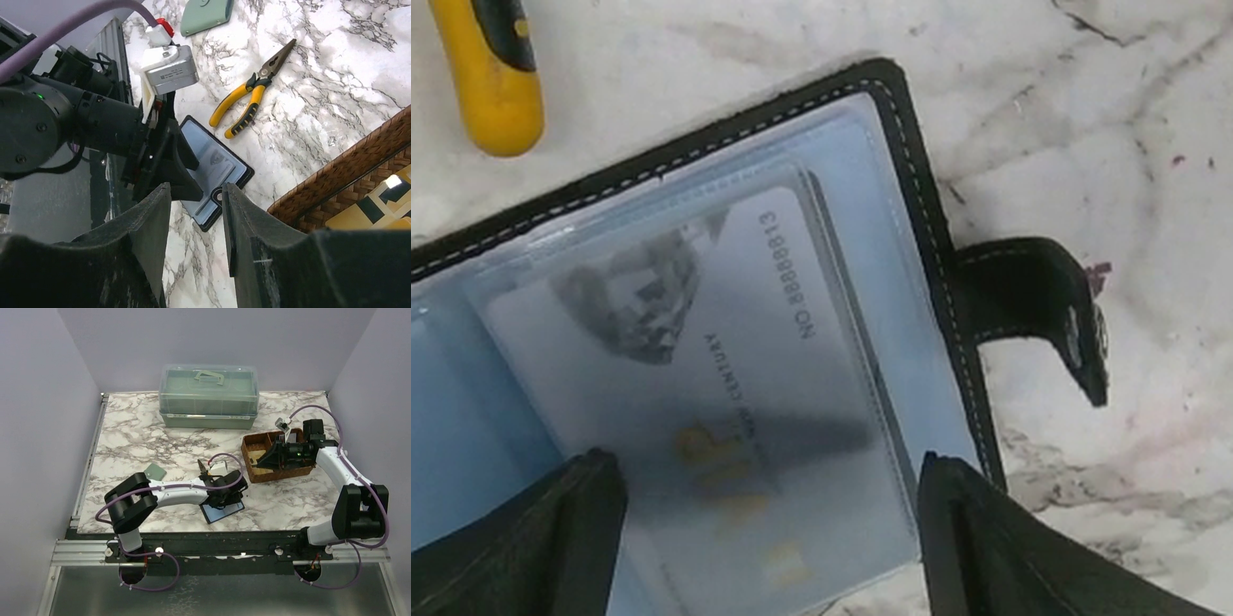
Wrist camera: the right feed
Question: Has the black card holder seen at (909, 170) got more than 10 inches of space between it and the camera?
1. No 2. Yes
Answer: 1

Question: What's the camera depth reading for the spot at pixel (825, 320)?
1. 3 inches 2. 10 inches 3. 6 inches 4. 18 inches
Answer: 3

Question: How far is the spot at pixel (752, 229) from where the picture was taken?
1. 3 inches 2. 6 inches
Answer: 2

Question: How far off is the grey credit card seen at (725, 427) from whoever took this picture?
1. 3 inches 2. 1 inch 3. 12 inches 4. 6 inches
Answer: 4

